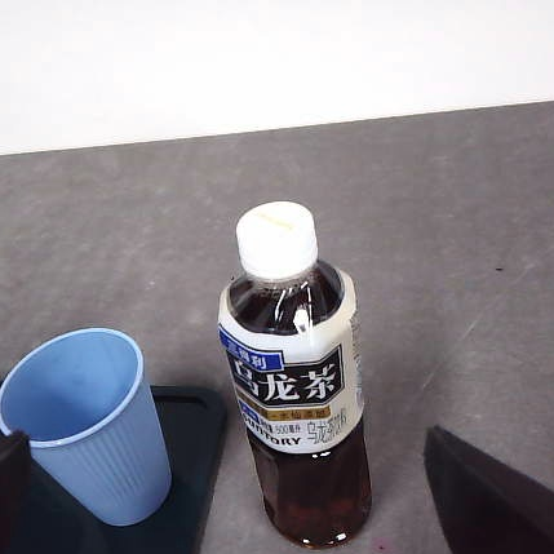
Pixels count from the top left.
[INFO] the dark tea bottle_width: 5.5 centimeters
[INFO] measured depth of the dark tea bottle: 23.7 centimeters
